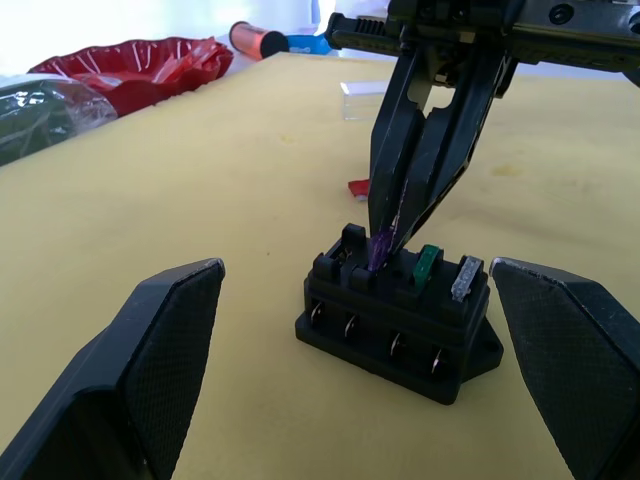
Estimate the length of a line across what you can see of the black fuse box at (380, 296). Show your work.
True size ≈ 7.6 cm
Opposite edges: (313, 267), (502, 350)
Apparent size = √((502 − 313)² + (350 − 267)²) = 206 px
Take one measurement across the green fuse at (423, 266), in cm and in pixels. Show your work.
True size ≈ 1.6 cm
Opposite edges: (415, 286), (433, 246)
Apparent size = √((433 − 415)² + (286 − 246)²) = 44 px
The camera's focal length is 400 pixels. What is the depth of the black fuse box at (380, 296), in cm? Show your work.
Distance = focal length × true size ÷ apparent size = 400 × 7.6 ÷ 206 = 14.8 cm
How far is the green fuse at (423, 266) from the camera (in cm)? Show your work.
Distance = focal length × true size ÷ apparent size = 400 × 1.6 ÷ 44 = 14.5 cm
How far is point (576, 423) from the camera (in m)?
0.069
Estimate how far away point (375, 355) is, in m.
0.144
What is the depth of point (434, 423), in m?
0.131
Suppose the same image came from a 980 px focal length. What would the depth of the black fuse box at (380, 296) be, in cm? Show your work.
Distance = focal length × true size ÷ apparent size = 980 × 7.6 ÷ 206 = 36.2 cm
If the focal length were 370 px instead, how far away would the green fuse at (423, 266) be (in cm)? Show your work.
Distance = focal length × true size ÷ apparent size = 370 × 1.6 ÷ 44 = 13.5 cm
